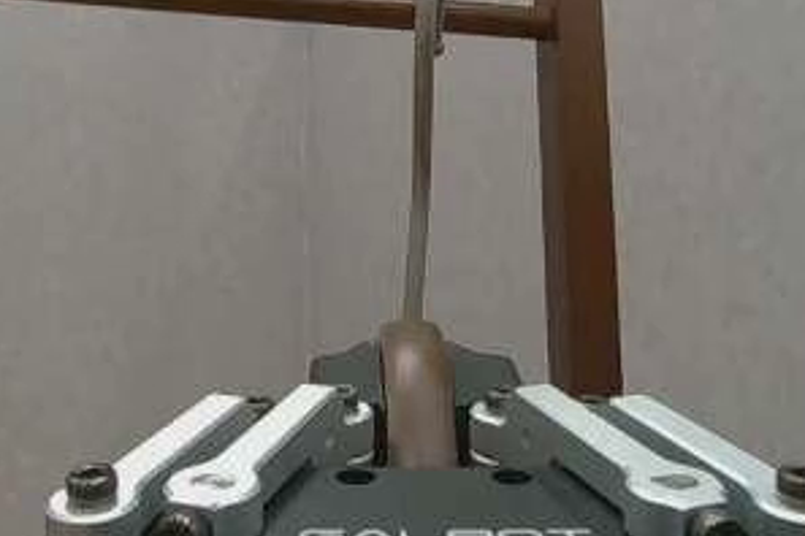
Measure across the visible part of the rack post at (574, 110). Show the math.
Real span ≈ 4.6 cm
Opposite edges: (541, 112), (609, 109)
Span in pixels = √((609 - 541)² + (112 - 109)²) = 68 px
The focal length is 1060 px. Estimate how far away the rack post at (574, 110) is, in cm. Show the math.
Distance from the camera = focal length × real span / span in pixels = 1060 × 4.6 / 68 = 71.7 cm
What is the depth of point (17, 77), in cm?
234.2
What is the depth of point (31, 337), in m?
2.253
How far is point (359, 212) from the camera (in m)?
2.467
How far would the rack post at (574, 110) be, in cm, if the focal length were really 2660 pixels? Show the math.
Distance from the camera = focal length × real span / span in pixels = 2660 × 4.6 / 68 = 179.9 cm
